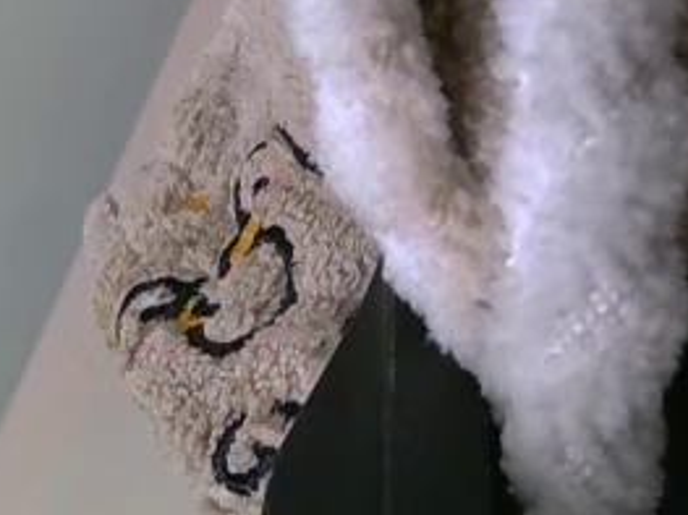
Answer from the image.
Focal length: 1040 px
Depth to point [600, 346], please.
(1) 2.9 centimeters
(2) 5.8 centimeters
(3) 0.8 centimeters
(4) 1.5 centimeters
2
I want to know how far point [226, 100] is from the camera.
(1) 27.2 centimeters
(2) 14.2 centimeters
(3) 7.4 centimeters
2
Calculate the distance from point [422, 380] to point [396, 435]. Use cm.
0.4 centimeters
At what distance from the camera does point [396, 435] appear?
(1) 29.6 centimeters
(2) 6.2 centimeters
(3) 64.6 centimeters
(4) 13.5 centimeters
2
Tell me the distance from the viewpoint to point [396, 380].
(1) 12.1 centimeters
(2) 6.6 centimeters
2
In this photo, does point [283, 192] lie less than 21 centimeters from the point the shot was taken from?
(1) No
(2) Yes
2
